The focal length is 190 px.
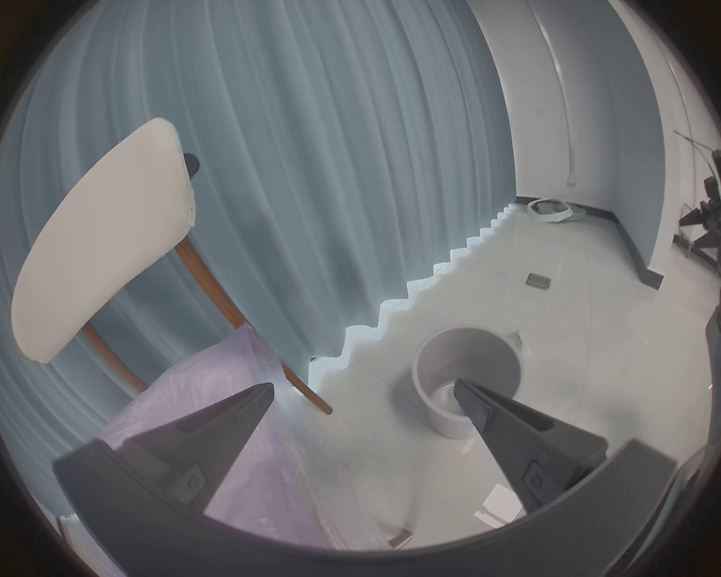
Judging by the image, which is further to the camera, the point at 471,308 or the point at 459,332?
the point at 471,308

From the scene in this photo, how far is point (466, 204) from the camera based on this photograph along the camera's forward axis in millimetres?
982

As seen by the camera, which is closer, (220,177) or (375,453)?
(220,177)

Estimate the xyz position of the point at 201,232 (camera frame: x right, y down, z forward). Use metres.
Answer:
(-0.318, -0.113, 0.313)

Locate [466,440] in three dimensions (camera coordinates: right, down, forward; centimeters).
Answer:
(26.6, 37.9, 37.1)

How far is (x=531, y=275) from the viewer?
77.2cm

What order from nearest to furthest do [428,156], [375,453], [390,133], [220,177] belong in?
[220,177], [375,453], [390,133], [428,156]

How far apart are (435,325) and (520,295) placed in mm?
427

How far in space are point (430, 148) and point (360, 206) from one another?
0.460 metres

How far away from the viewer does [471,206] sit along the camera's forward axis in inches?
39.65

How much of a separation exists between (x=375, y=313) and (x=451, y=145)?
0.887 metres

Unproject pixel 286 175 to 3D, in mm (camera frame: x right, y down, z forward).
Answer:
(-196, -303, 455)

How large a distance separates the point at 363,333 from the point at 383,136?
0.755 metres

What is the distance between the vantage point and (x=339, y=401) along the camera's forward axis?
57.2 cm

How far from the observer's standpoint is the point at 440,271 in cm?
104.1

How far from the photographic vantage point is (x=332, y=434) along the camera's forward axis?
481mm

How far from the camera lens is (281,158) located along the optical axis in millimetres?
432

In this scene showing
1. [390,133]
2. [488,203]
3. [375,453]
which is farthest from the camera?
[488,203]

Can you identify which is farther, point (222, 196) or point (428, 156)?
point (428, 156)

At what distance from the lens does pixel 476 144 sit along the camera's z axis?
84.2cm

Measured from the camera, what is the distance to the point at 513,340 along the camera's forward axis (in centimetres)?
56.0

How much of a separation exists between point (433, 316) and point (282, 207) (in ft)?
2.242

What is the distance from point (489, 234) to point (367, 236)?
3.612 ft
